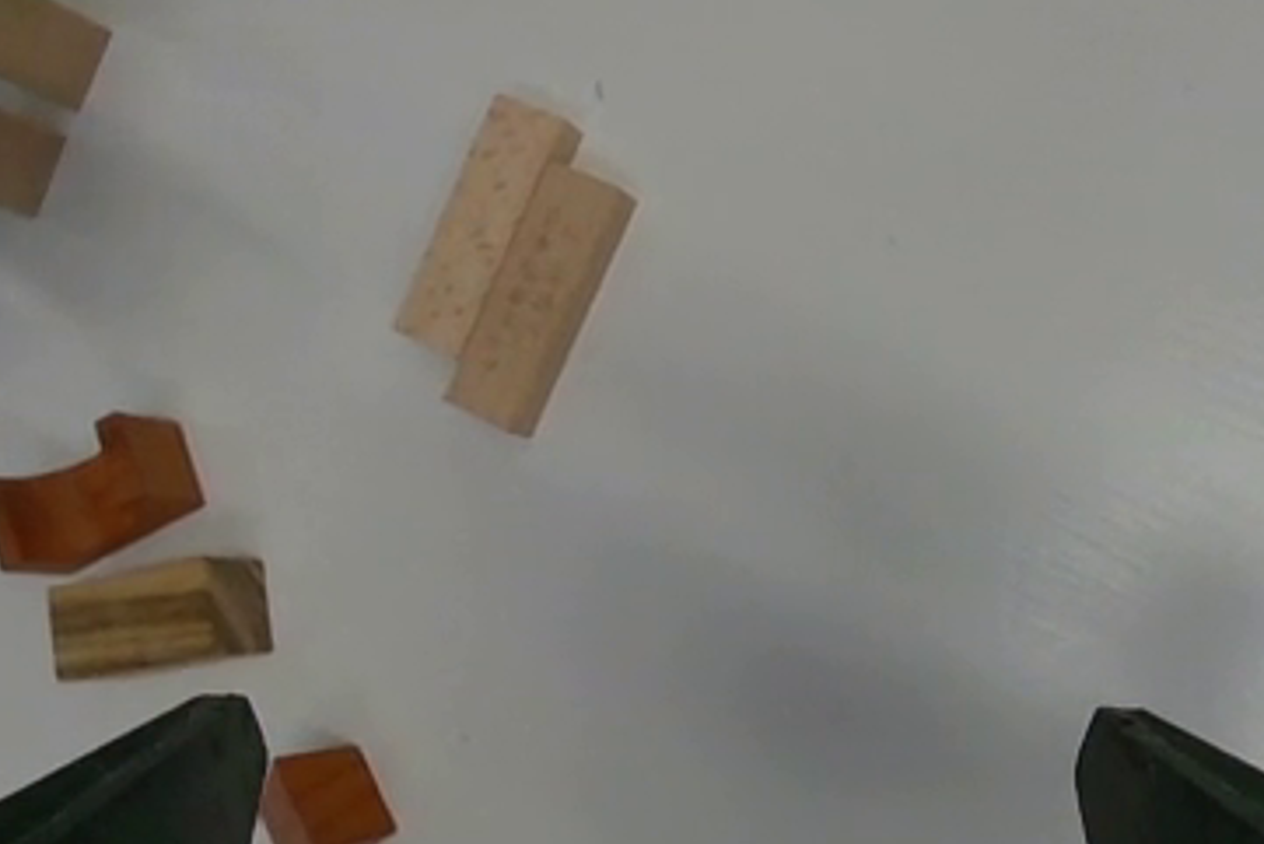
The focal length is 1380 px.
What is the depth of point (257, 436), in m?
0.43
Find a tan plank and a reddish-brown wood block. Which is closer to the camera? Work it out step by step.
Tan plank: pixel (523, 141), depth ≈ 39.0 cm
Reddish-brown wood block: pixel (92, 509), depth ≈ 43.6 cm
Comparison: 39.0 < 43.6
Closer to the camera: tan plank
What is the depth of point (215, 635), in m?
0.40
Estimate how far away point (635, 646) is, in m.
0.39
